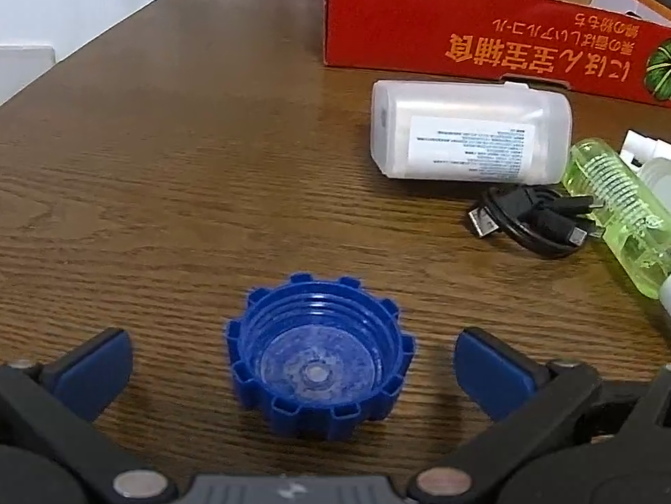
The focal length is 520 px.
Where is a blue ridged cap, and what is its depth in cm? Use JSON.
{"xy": [322, 353], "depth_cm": 14.6}
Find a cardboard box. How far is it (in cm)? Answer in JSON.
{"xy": [414, 8], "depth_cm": 32.8}
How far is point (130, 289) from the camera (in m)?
0.188
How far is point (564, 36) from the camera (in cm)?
32.9
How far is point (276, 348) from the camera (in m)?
0.148
